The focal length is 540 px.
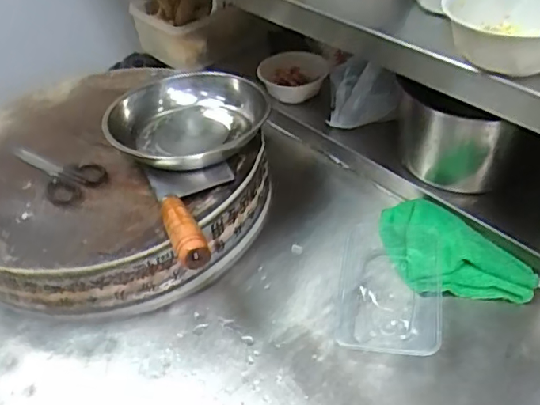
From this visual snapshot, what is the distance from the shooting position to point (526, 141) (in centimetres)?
59.7

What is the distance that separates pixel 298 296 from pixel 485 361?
20.8 centimetres

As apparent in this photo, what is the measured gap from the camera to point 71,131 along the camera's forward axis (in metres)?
0.785

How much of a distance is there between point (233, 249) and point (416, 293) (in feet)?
0.740

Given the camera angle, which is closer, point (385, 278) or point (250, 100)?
point (385, 278)

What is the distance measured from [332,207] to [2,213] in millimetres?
420

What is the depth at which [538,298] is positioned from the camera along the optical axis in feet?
2.000

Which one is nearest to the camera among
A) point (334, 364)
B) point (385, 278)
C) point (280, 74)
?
point (334, 364)

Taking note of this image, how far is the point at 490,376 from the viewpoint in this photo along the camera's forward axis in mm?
541

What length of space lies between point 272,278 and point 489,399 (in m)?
0.265

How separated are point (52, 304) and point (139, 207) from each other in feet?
0.480

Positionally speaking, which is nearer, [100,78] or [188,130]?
[188,130]

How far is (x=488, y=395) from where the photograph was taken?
20.72 inches

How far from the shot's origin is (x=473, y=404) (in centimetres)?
52.2

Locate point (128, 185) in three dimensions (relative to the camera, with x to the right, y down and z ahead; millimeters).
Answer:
(-172, -21, 665)

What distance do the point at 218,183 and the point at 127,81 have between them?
36.3cm

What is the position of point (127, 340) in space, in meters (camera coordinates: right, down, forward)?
(-0.160, 0.154, 0.609)

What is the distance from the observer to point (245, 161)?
70.1 centimetres

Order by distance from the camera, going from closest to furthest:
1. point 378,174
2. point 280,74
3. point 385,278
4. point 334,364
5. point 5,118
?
1. point 334,364
2. point 385,278
3. point 378,174
4. point 5,118
5. point 280,74

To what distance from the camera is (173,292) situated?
0.640 meters

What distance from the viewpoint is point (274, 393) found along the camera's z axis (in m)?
0.546

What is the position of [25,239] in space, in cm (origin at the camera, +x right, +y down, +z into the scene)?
(-27.8, 4.2, 62.0)
